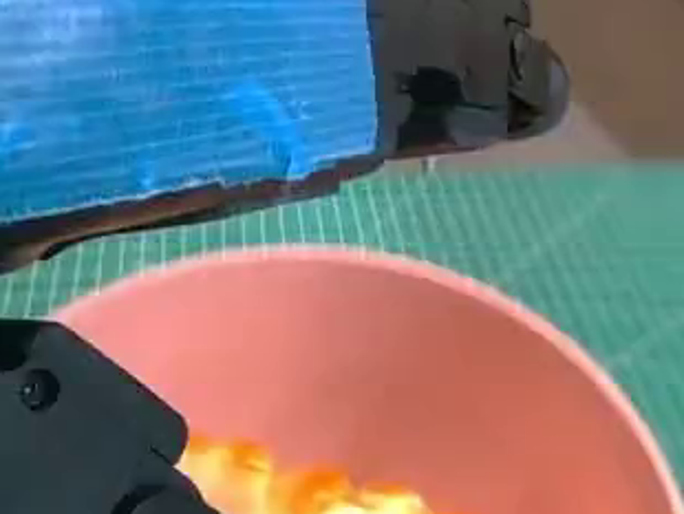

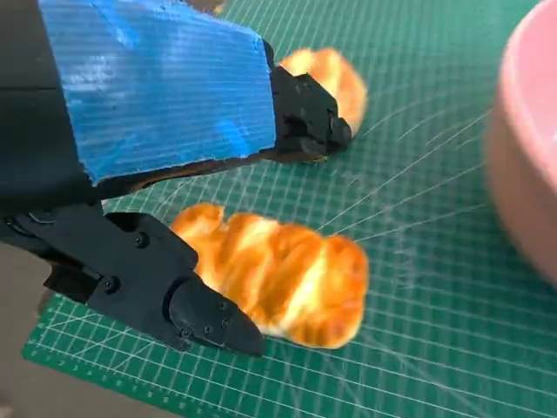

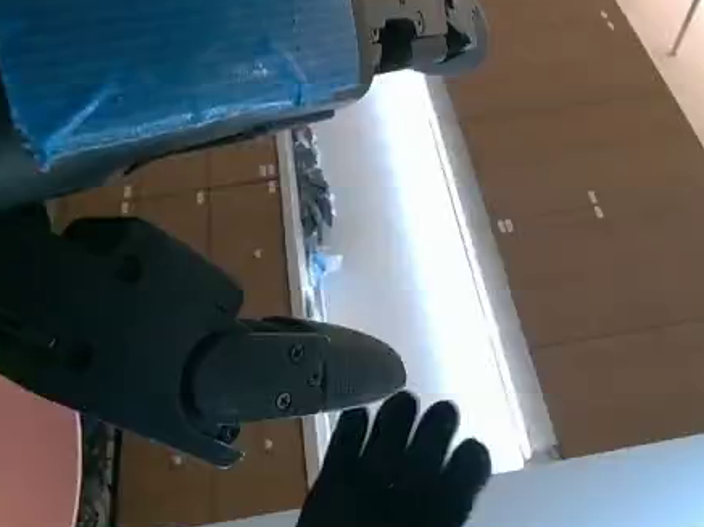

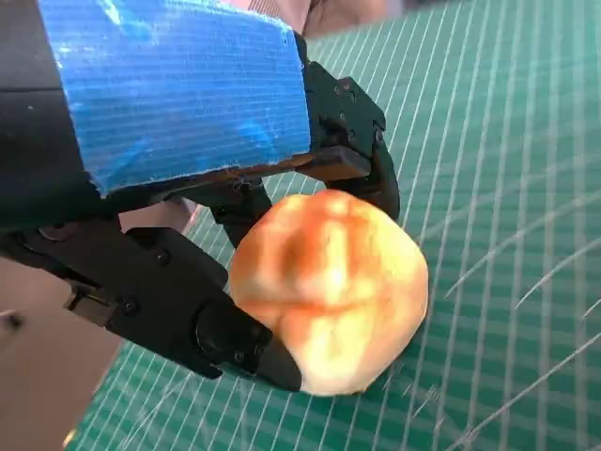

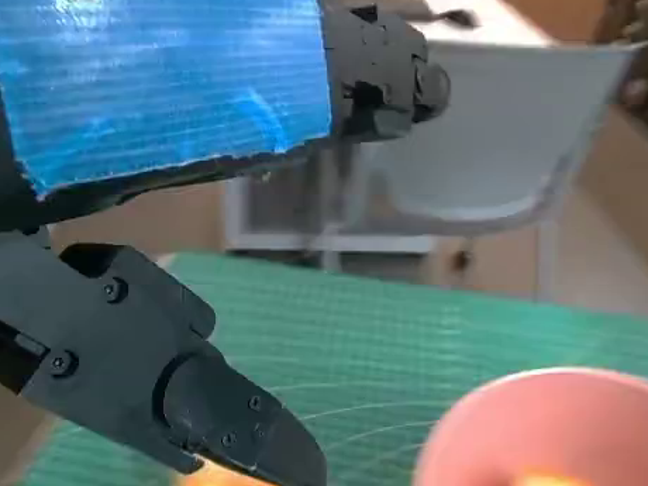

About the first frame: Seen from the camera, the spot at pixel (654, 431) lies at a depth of 14 inches.
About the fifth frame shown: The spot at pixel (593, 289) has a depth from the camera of 59 inches.
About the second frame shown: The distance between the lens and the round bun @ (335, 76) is 8 inches.
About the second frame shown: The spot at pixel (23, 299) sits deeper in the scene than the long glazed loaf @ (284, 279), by 2 inches.
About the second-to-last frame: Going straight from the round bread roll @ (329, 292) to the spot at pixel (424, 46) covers 9 inches.
